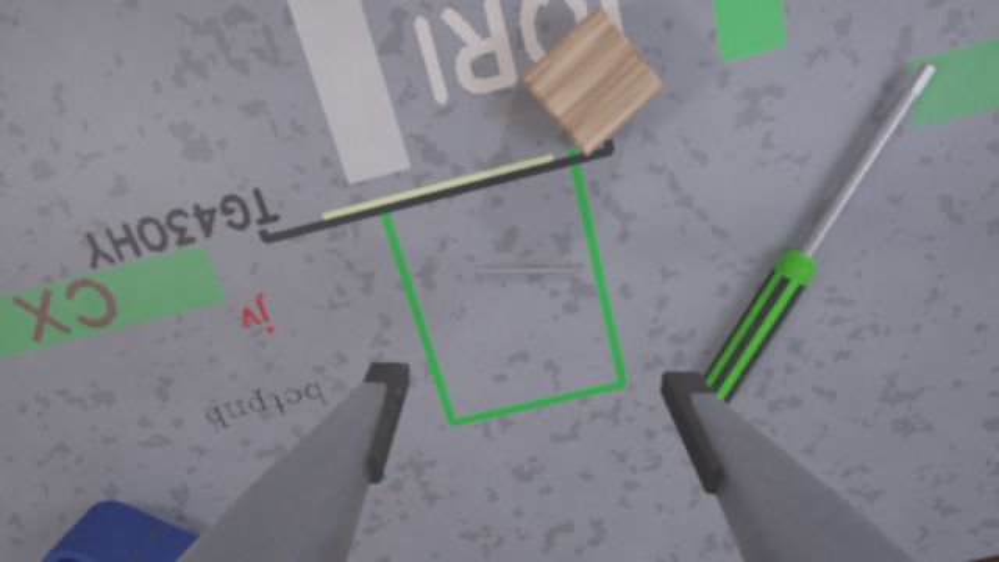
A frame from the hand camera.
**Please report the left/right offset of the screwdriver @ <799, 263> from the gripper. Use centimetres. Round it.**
Something like 10 centimetres right.

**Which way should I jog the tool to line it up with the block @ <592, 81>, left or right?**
It's right for the block @ <592, 81>.

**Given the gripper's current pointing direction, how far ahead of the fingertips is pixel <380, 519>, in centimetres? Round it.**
Roughly 9 centimetres ahead of the tips.

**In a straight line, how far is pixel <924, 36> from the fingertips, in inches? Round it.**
Around 7 inches to pixel <924, 36>.

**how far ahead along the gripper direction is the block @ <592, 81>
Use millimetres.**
About 61 millimetres along the axis.

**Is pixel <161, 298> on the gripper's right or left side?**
Left, judging by the image.

